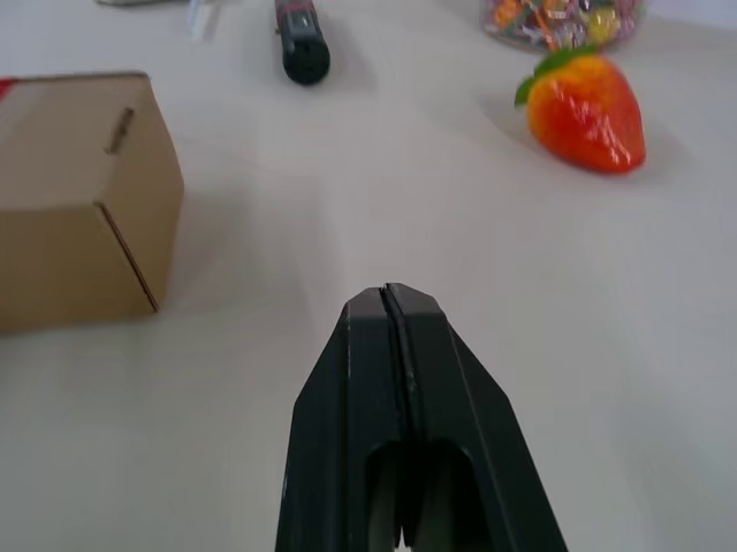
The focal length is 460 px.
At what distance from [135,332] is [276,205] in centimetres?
9.7

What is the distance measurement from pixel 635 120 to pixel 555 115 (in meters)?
0.048

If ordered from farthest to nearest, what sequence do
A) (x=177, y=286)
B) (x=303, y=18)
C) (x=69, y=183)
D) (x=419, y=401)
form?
(x=303, y=18) → (x=177, y=286) → (x=69, y=183) → (x=419, y=401)

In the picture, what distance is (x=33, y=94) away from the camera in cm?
18.9

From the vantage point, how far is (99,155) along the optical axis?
159mm

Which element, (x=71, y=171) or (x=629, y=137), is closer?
(x=71, y=171)

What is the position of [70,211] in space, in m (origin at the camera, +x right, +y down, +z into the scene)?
(-0.092, -0.021, 0.142)

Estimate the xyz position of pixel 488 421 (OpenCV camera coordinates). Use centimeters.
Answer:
(1.7, 2.0, 6.1)

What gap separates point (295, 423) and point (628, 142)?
0.271m

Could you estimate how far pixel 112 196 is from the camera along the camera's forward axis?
151 millimetres

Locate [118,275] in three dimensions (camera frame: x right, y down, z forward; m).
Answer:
(-0.090, 0.000, 0.167)

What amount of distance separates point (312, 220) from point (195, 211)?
63mm

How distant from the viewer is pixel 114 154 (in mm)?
160

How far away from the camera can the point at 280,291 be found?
203 mm

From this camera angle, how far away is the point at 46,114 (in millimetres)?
178

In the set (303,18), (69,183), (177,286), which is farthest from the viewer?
(303,18)

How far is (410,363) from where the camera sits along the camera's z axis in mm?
66

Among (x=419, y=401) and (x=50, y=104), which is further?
(x=50, y=104)

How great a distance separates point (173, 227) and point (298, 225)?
0.198ft

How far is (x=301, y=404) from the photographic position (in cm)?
6.4

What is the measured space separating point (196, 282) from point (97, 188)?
2.67 inches

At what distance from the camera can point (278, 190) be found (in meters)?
0.253

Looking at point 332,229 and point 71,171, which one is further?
point 332,229
